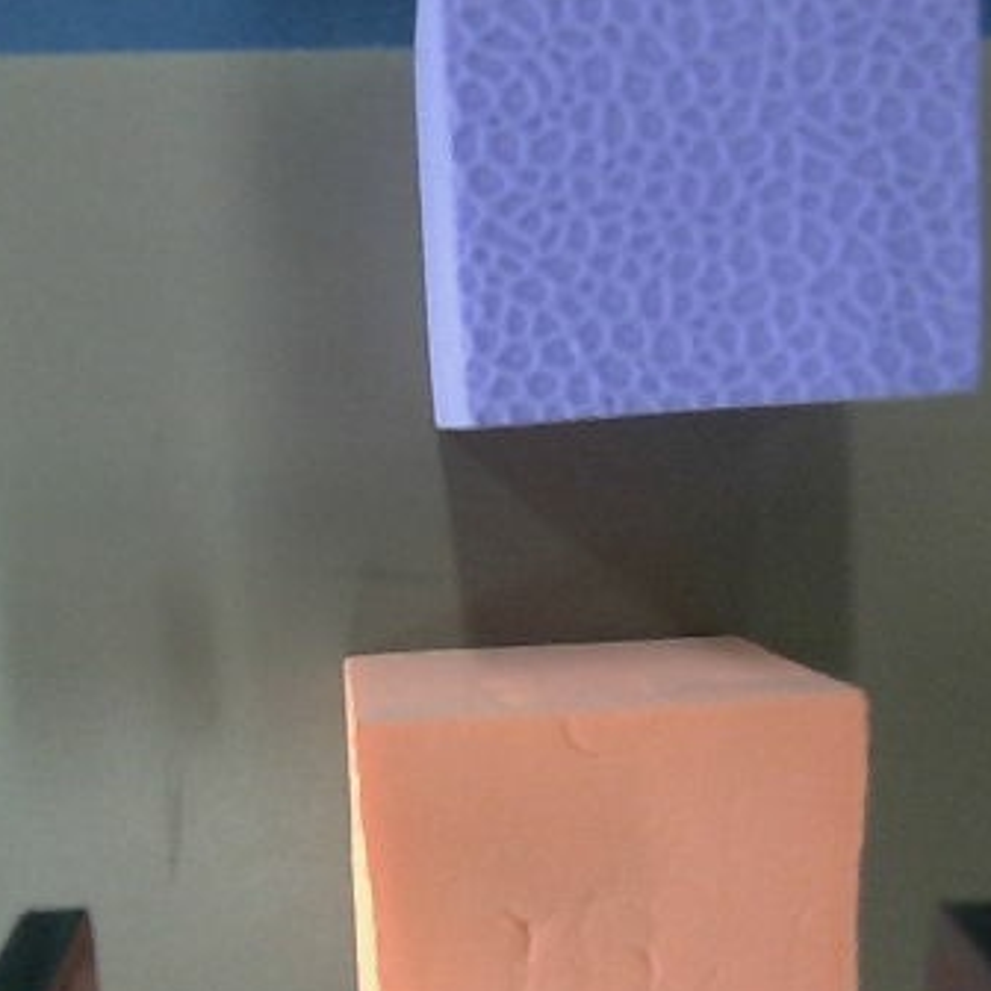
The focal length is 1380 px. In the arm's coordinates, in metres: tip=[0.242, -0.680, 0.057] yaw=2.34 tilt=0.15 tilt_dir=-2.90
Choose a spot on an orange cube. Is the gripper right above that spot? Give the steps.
Orange cube: at (612, 918)
Spot straight below the gripper: (509, 937)
Offset right in the image ≈ 0.011 m
Offset up in the image ≈ 0.005 m
Image right, in the arm's axes = (cos(yaw), sin(yaw)) = (cos(2.34), sin(2.34)) = (-0.696, 0.718)
Image up, in the arm's axes = (-sin(yaw), cos(yaw)) = (-0.718, -0.696)
Move = offset right × image right + offset up × image up = 0.011 × (-0.696, 0.718) + 0.005 × (-0.718, -0.696) = (-0.011, 0.004) m
Target = tip + move = (0.242, -0.680) + (-0.011, 0.004) = (0.231, -0.676) m
Length of the move = √((-0.011)² + 0.004²) = 0.012 m
Lined up (within 0.02 m)? 0.012 < 0.02, so yes
